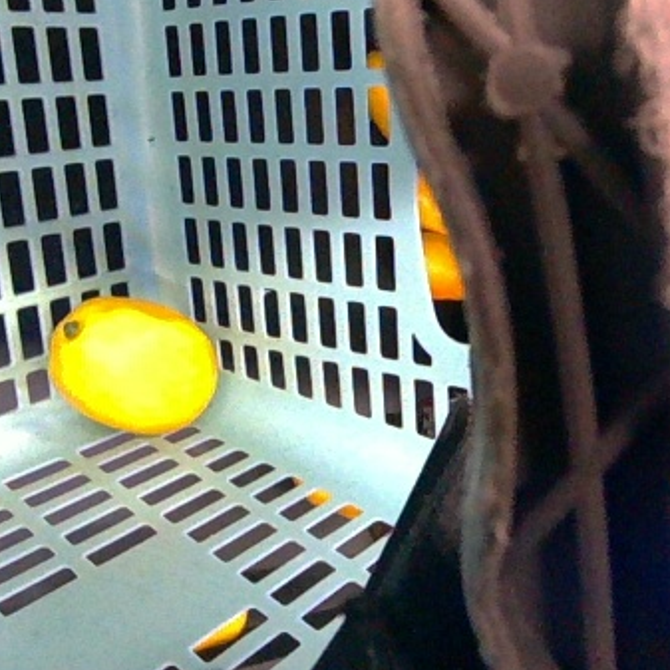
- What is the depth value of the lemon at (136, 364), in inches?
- 12.5 in
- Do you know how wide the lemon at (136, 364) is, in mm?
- 67 mm
